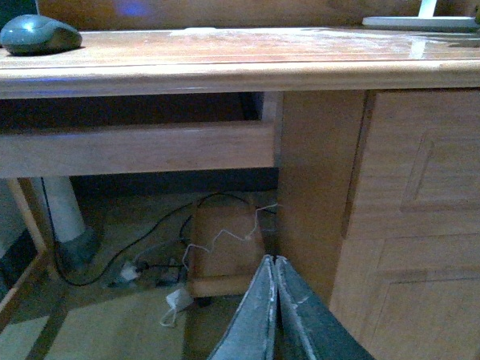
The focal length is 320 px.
1. displacement to the computer mouse at pixel (29, 35), fingertip origin, gripper axes
Answer in millimeters.
left: 252mm / up: 48mm / forward: 322mm
